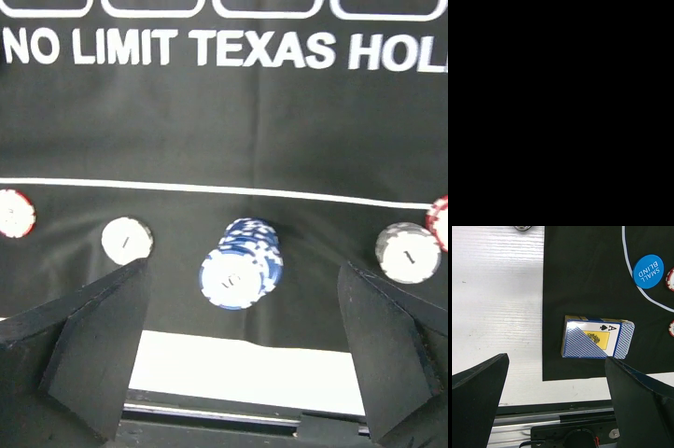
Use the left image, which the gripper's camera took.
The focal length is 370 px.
Prompt: which one closer to camera, the spot at (101, 387) or the spot at (87, 272)?
A: the spot at (87, 272)
B: the spot at (101, 387)
Response: B: the spot at (101, 387)

Prompt: Is distance camera to the spot at (178, 62) smaller than 4 inches?
A: No
B: Yes
Response: A: No

Prompt: How far away does the spot at (38, 250) sit from the point where this was shot?
A: 12.7 inches
B: 20.8 inches
C: 4.7 inches
D: 7.7 inches
Response: A: 12.7 inches

Prompt: How far away does the spot at (326, 341) sit from the point where this was shot?
A: 4.3 inches
B: 7.1 inches
C: 11.7 inches
Response: C: 11.7 inches

Prompt: Find the distance between the spot at (256, 279) and the camera.
A: 5.2 inches
B: 8.6 inches
C: 3.1 inches
D: 14.4 inches
Response: B: 8.6 inches

